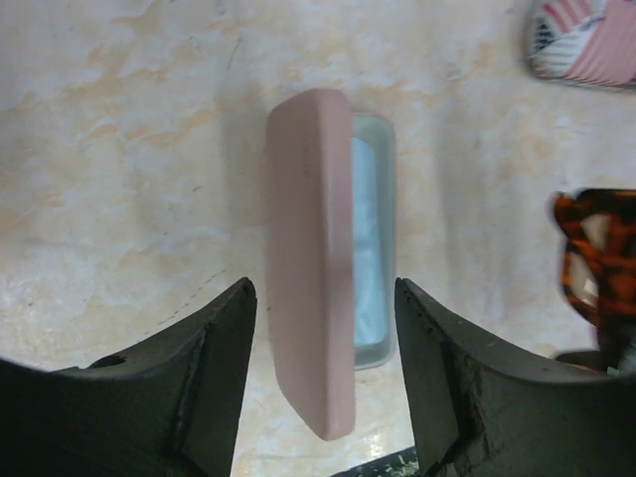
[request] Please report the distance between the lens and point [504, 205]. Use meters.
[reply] 0.288 m
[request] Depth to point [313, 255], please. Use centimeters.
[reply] 16.9 cm
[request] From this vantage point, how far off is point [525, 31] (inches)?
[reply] 10.8 in
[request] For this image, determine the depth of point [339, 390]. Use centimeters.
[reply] 17.1 cm
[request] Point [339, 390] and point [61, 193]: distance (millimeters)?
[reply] 175 mm
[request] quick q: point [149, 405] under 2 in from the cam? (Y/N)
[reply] N
